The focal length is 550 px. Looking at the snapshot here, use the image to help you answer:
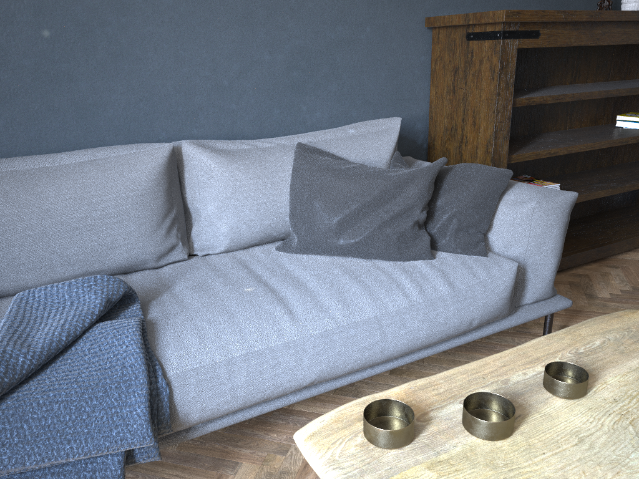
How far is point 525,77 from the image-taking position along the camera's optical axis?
270 cm

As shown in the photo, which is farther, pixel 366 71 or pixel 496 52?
pixel 366 71

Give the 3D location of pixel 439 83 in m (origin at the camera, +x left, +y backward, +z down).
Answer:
(-0.52, -2.42, -0.72)

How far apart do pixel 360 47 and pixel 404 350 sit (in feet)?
4.39

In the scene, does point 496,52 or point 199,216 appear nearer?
point 199,216

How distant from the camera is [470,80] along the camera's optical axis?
2249 millimetres

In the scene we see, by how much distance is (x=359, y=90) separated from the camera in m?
2.33

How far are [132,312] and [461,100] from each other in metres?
1.61

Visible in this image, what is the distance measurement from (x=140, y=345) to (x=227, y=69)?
1177mm

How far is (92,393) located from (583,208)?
291 cm

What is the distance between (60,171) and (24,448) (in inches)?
32.1

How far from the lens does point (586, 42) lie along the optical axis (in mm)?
2290

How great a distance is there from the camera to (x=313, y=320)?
4.80 ft

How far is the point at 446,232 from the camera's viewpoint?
1.80 metres

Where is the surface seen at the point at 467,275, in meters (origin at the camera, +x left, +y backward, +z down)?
(-0.45, -1.69, 0.08)

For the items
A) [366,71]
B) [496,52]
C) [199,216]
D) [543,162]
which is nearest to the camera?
[199,216]

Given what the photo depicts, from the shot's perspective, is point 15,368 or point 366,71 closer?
point 15,368

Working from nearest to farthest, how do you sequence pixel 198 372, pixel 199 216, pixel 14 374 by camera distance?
pixel 14 374, pixel 198 372, pixel 199 216

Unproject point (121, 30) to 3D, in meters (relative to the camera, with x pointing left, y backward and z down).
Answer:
(0.66, -1.83, -0.72)

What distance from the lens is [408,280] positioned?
1642 millimetres

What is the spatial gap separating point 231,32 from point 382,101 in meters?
0.72

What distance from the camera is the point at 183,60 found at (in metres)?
1.95

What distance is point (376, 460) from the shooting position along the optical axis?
2.40 ft
